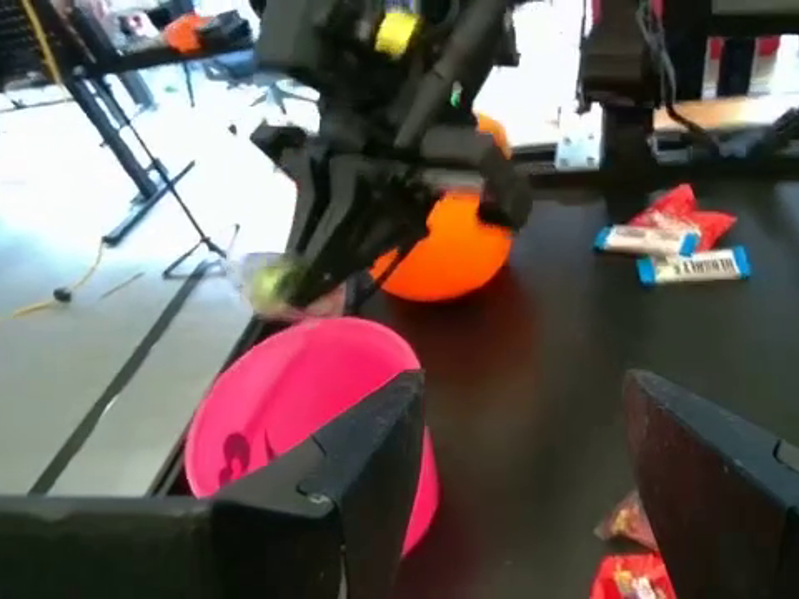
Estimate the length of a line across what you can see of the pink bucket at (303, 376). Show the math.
Physical span: about 14.0 cm
Edge pixels: (185, 453), (384, 326)
Apparent span = sqrt((384 - 185)^2 + (453 - 326)^2) = 236 px
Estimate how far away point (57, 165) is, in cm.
334.1
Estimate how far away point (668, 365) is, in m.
0.428
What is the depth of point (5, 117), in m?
3.712
